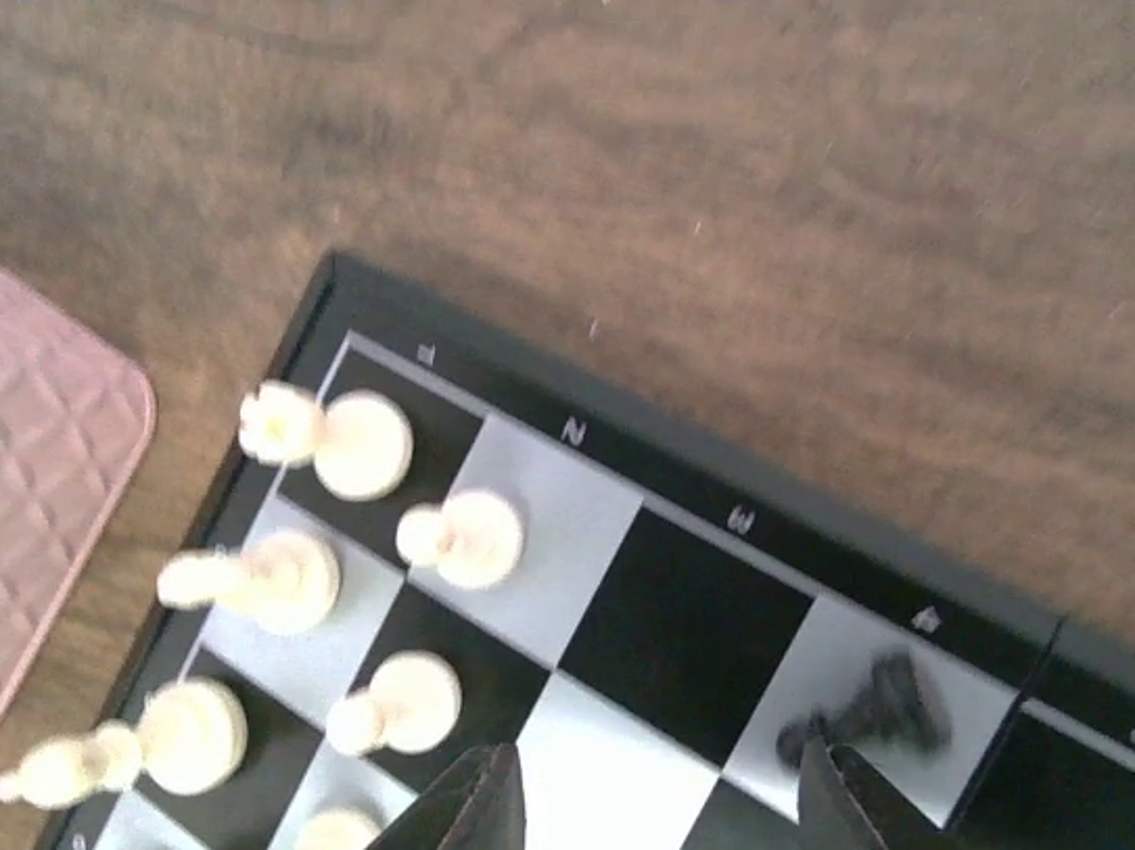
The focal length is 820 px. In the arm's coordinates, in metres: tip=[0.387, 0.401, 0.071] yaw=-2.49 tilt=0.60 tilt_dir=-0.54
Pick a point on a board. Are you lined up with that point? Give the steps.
Board: pixel (695, 600)
Going straight down, the gripper lands at: (713, 744)
Gap right in the image ≈ -0.002 m
Gap up in the image ≈ 0.023 m
Image right, in the arm's axes = (cos(yaw), sin(yaw)) = (cos(-2.49), sin(-2.49)) = (-0.795, -0.606)
Image up, in the arm's axes = (-sin(yaw), cos(yaw)) = (0.606, -0.795)
Move = gap right × image right + gap up × image up = -0.002 × (-0.795, -0.606) + 0.023 × (0.606, -0.795) = (0.016, -0.017) m
New position = tip + move = (0.387, 0.401) + (0.016, -0.017) = (0.403, 0.384) m
Distance to move = √(0.016² + (-0.017)²) = 0.023 m
Lined up (within 0.02 m)? 0.023 ≥ 0.02, so no
